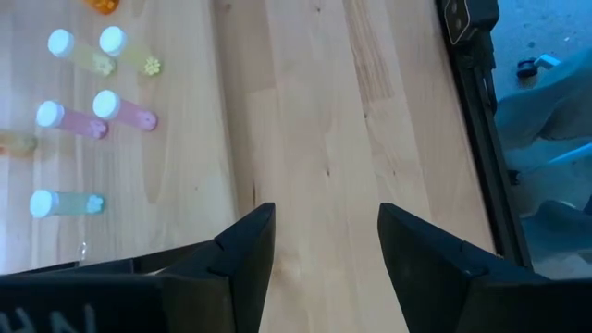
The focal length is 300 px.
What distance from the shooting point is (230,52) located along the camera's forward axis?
1.244ft

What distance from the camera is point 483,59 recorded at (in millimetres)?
279

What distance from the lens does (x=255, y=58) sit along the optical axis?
0.369m

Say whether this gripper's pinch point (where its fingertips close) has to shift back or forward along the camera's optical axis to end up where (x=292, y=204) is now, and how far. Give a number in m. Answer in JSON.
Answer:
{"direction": "forward", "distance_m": 0.223}

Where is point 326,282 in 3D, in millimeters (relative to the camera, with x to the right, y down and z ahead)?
(30, 118, 312)

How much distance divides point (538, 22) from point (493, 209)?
3.806 ft

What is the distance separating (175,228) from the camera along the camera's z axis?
312 mm

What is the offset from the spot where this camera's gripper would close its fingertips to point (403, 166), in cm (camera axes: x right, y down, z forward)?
(9.9, -2.1, 20.2)

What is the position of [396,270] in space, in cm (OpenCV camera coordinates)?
(3.0, 3.1, 9.0)

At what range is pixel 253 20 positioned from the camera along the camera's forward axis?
37.8cm

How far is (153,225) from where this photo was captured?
1.046 feet

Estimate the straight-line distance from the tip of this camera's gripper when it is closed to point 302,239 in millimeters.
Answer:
222

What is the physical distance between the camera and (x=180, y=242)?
0.308 m

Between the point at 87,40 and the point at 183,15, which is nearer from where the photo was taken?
the point at 183,15

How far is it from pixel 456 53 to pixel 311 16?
0.559 feet

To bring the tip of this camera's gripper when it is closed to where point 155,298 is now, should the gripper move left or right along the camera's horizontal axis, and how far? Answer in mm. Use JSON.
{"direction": "left", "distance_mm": 27}

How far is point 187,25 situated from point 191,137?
0.135 meters

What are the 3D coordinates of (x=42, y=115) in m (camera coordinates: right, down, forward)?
(-0.258, -0.054, 0.297)

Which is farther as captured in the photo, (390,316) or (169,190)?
(169,190)

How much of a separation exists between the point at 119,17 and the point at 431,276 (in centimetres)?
45.2

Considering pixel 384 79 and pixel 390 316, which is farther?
pixel 384 79

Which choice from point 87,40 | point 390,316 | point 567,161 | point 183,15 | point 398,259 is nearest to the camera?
point 398,259

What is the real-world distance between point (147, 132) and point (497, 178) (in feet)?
1.222

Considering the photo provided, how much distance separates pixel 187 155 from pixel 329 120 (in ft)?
0.526

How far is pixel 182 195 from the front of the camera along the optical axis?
1.036ft

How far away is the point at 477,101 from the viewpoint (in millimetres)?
305

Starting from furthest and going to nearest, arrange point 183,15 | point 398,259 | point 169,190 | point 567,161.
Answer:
point 567,161, point 183,15, point 169,190, point 398,259
